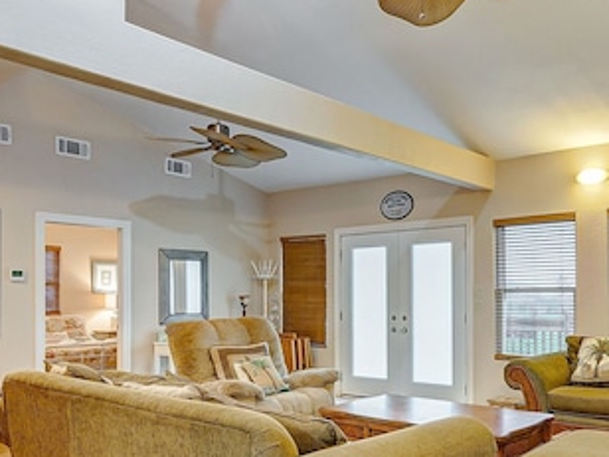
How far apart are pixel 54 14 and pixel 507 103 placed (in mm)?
3424

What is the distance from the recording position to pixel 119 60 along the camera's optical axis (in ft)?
10.2

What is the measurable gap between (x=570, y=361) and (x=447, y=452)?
3.07 m

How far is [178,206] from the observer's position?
7.51 m

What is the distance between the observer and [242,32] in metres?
5.10

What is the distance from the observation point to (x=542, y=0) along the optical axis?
378cm

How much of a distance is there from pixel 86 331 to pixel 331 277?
153 inches

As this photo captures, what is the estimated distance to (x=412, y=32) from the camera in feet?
14.6

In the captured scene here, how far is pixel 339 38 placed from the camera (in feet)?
15.7

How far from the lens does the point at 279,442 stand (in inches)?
76.6

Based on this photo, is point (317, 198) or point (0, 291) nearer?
point (0, 291)

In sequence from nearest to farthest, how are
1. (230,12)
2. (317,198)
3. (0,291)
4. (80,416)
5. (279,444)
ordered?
1. (279,444)
2. (80,416)
3. (230,12)
4. (0,291)
5. (317,198)

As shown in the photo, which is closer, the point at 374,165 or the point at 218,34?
the point at 218,34

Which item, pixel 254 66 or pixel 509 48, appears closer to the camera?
pixel 509 48

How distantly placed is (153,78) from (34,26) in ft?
1.82

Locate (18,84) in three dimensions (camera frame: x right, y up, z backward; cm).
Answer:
(-254, 130, -627)

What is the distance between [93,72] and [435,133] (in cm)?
345

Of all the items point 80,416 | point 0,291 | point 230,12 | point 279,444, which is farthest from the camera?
point 0,291

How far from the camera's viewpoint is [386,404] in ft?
13.7

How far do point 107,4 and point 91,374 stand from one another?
66.9 inches

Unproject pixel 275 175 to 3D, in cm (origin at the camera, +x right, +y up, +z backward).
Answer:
(-30, 64, -776)

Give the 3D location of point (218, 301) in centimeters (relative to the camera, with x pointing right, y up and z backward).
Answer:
(-99, -89, -781)

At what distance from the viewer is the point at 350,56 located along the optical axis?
494 centimetres
